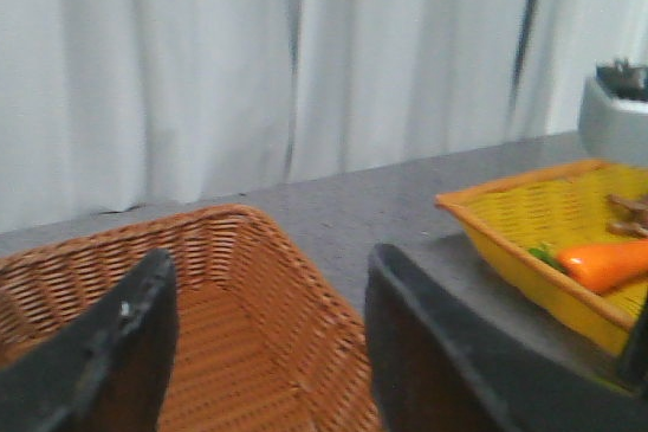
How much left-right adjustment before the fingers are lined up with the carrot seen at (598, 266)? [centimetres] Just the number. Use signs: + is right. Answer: 26.2
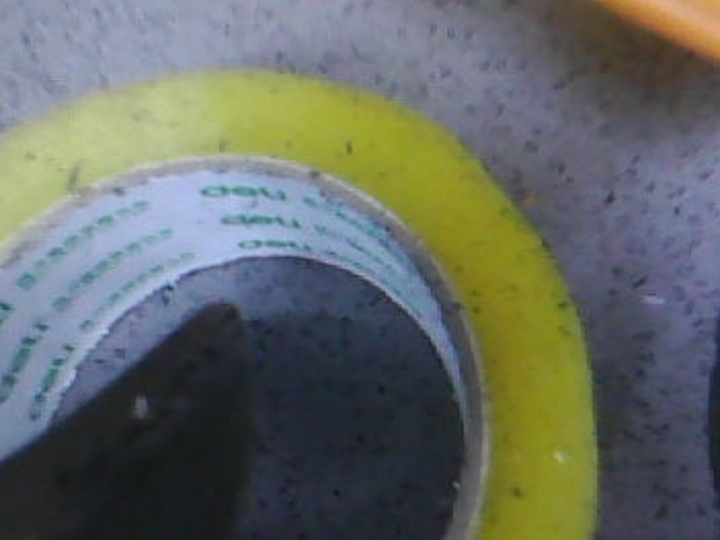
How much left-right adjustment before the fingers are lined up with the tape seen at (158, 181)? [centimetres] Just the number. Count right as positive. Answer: -4.7
